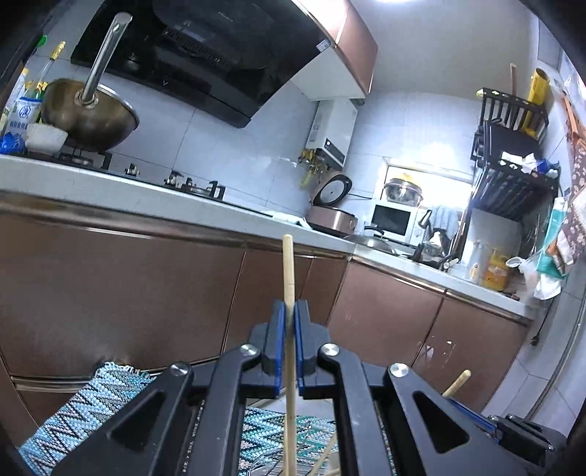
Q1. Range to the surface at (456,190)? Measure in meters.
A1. Roughly 1.190 m.

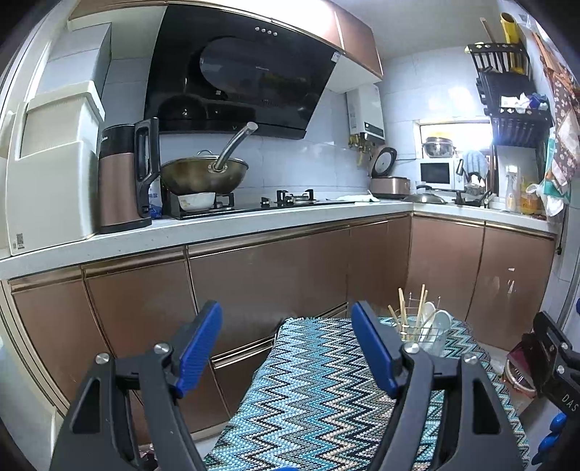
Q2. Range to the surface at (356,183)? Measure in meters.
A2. Roughly 1.634 m.

